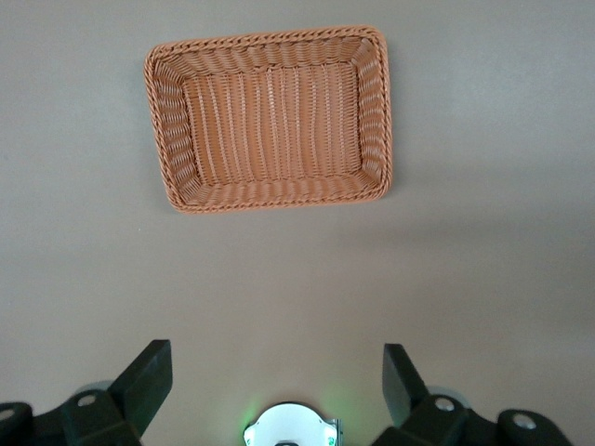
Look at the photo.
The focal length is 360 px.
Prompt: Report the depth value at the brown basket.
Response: 57.5cm

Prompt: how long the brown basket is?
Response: 34.2cm

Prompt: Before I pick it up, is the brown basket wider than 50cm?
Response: no

